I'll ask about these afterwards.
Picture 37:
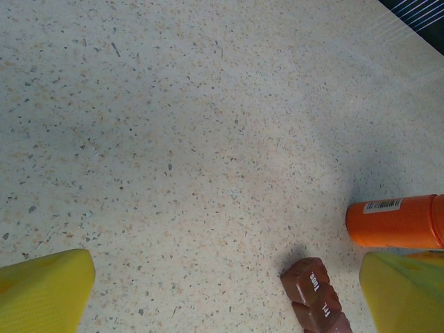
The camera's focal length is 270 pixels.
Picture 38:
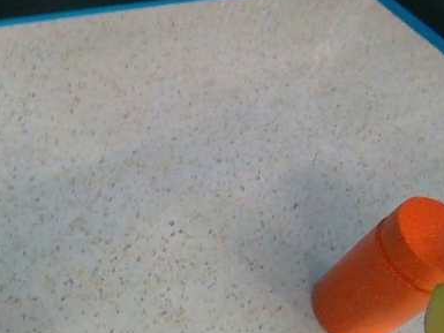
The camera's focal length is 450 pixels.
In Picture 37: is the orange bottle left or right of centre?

right

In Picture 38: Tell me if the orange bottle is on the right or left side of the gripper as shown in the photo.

right

